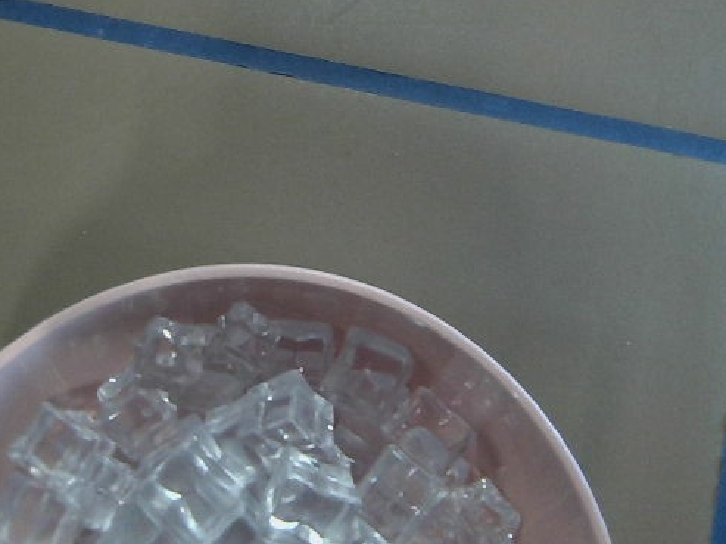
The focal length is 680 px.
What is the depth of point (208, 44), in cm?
28.7
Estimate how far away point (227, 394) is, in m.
0.229
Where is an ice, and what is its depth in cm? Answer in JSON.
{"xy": [62, 441], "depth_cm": 22.4}
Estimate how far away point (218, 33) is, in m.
0.288
